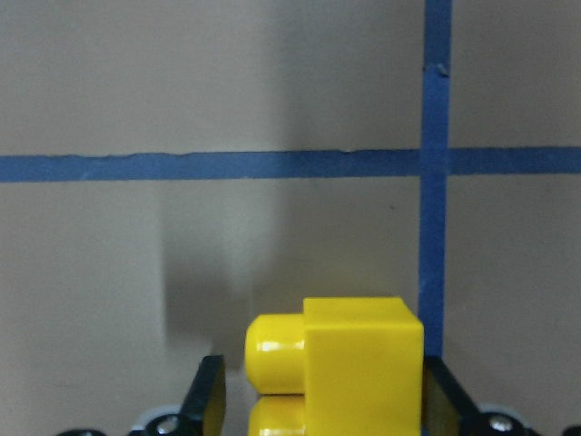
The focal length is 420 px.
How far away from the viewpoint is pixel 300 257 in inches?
6.44

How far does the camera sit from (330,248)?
0.536 ft

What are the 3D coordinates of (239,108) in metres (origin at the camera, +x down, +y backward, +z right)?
(-0.042, -0.158, -0.020)

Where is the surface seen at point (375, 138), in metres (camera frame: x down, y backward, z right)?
(-0.031, -0.159, 0.031)

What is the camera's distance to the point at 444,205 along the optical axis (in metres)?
0.161

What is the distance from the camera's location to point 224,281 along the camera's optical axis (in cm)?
16.4

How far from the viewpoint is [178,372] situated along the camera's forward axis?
6.62 inches

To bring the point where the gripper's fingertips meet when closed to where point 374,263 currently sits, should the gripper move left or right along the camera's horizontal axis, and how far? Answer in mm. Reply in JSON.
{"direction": "right", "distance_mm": 19}

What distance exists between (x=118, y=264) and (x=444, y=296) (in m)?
0.128

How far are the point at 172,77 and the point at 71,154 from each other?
1.91 inches

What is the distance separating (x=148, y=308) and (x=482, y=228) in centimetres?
13.4

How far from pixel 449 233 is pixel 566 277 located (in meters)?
0.050

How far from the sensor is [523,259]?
0.537 ft

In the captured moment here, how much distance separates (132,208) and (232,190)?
0.128 ft

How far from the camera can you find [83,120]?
0.520ft

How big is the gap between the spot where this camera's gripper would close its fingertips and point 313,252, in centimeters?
4.5

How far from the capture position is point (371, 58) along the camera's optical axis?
0.156 m

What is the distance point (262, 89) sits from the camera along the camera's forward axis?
157mm

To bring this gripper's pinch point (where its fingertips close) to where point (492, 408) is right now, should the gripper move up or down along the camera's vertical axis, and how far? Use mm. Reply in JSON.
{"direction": "down", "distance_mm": 19}

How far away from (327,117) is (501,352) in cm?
11.6

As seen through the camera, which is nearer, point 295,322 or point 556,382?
point 295,322

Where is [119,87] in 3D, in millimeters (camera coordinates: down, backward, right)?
(-49, -157, -65)

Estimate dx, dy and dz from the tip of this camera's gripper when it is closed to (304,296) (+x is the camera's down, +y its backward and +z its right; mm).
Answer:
(-27, -5, -8)
